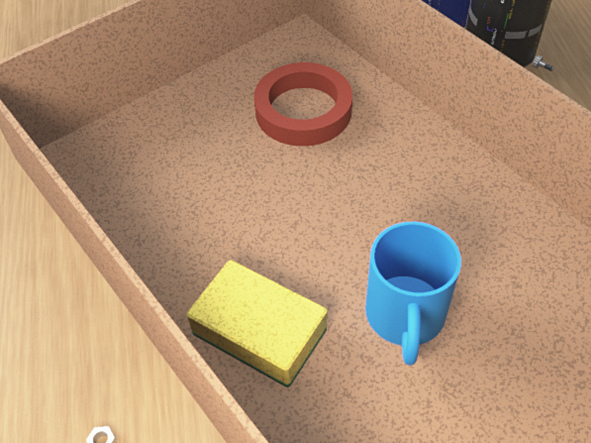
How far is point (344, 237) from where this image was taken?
681mm

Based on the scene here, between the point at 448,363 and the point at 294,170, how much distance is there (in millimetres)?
258

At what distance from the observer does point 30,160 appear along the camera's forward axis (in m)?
0.648

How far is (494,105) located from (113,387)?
0.447 meters

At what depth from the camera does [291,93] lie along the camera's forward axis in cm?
80.6

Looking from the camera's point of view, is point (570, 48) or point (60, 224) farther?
point (570, 48)

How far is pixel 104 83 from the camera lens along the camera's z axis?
76.5cm

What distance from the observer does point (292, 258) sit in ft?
2.191

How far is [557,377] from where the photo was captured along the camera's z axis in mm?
587

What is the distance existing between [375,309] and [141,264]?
0.756ft

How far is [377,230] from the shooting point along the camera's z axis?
68.5cm

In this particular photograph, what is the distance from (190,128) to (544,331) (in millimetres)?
422

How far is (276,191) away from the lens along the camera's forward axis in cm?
71.8

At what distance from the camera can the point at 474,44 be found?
675 millimetres

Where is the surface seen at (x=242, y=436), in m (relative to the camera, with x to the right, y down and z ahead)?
(-0.036, 0.146, 0.478)

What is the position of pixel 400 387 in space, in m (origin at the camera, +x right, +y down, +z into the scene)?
(0.088, 0.139, 0.585)

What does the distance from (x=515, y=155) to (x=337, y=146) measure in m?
0.184

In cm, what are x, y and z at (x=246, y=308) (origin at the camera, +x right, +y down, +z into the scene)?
(-4.2, 7.4, 59.4)

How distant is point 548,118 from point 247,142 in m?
0.308
